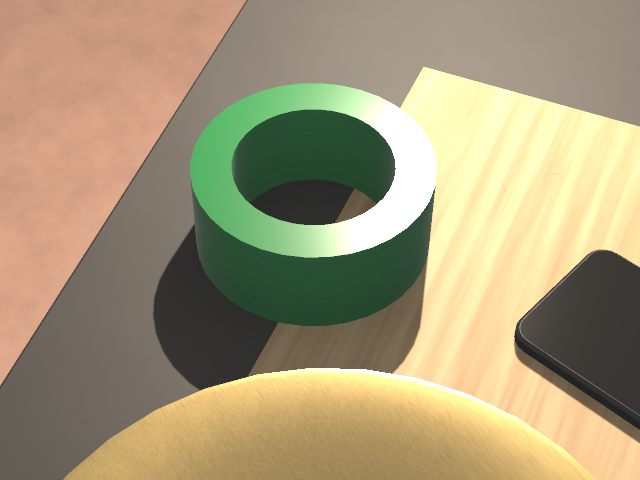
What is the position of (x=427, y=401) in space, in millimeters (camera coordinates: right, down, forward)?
(46, 69, 560)

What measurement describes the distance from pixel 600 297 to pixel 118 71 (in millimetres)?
1258

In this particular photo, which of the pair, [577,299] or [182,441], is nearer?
[182,441]

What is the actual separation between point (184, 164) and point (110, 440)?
180 millimetres

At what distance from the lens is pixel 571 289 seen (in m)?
0.611

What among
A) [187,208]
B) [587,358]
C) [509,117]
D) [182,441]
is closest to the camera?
[182,441]

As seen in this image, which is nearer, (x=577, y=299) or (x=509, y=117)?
(x=577, y=299)

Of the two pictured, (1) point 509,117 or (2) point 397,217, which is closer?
(2) point 397,217

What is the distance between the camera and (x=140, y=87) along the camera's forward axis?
1751mm

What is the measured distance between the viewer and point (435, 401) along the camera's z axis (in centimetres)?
56.0

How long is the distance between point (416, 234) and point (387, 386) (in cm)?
7.4

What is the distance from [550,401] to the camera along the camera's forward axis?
1.899ft

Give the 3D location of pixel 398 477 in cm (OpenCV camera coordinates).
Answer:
(3.2, 9.8, 54.4)

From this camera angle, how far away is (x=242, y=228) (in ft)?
1.907

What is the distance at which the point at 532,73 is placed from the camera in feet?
2.383

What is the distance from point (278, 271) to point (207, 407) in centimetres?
6.8

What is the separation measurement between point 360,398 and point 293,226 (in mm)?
82

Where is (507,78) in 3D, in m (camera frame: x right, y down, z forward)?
(0.103, -0.089, 0.723)

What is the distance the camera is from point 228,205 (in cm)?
59.0

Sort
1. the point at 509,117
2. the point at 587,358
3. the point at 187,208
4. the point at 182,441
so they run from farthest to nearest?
the point at 509,117
the point at 187,208
the point at 587,358
the point at 182,441

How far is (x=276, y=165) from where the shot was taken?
65.5cm

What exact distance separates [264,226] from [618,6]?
301 millimetres

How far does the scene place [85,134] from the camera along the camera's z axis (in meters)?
1.690
